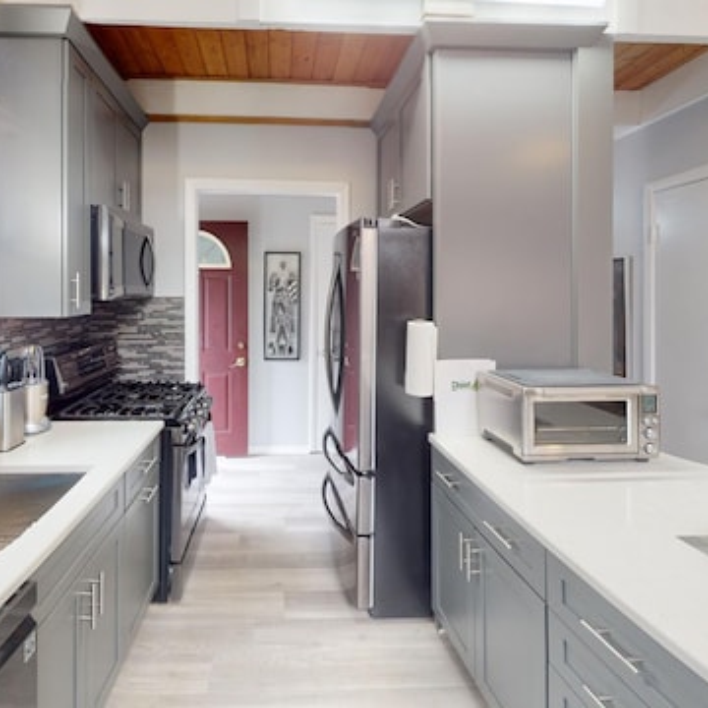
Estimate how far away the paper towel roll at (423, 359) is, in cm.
225.2
